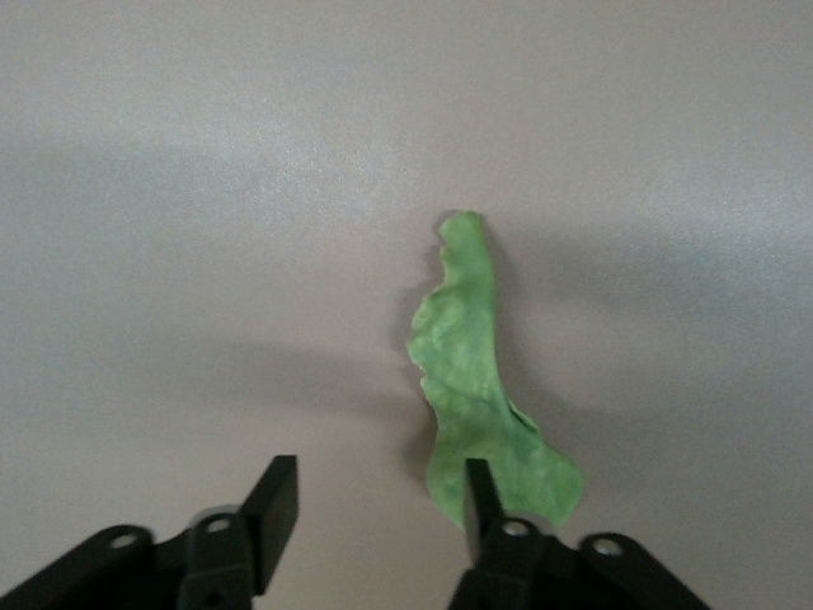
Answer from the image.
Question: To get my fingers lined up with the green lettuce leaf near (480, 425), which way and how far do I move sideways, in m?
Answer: 0.038 m to the right

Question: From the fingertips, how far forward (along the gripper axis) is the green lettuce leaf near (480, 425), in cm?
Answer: 3.4 cm

